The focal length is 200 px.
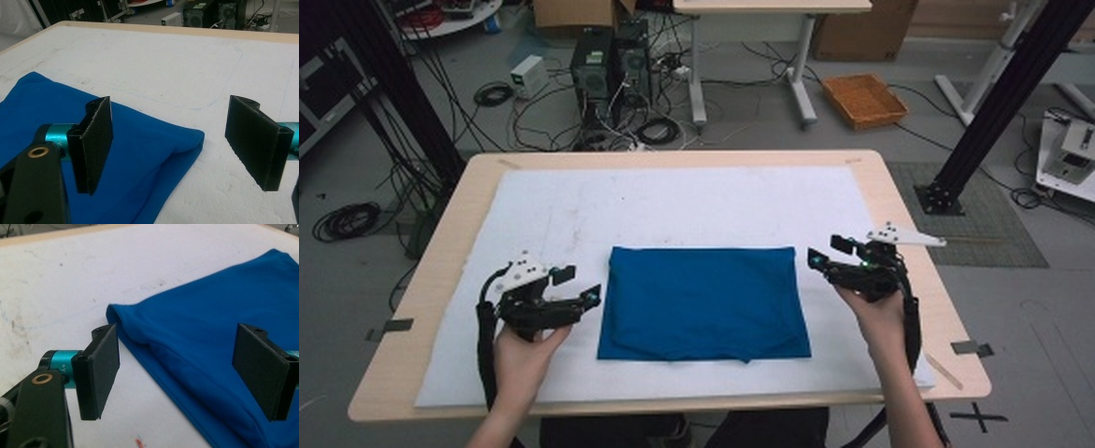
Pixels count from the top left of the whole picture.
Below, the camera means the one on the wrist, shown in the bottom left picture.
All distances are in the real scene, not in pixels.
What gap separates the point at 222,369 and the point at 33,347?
0.178 metres

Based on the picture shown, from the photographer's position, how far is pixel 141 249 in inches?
14.17

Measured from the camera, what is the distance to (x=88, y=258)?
12.64 inches

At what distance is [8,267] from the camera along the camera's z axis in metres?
0.286

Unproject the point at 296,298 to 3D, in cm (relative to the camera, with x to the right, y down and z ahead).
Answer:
(21.7, -5.6, 28.6)

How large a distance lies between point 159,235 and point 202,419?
1.227 feet

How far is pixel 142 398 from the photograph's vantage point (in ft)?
0.547

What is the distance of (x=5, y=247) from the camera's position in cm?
32.4

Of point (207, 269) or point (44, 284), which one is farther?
point (207, 269)

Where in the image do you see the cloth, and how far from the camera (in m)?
(249, 312), 0.250 m

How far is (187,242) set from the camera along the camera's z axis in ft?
1.313

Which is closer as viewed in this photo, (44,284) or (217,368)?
(217,368)

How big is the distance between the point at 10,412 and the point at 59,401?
0.066 feet

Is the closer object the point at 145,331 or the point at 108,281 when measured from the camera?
the point at 145,331

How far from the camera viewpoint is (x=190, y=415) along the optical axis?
0.158 m

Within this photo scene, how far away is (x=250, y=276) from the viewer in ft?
1.021

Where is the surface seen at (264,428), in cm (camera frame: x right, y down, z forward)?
(8.8, 7.1, 15.1)
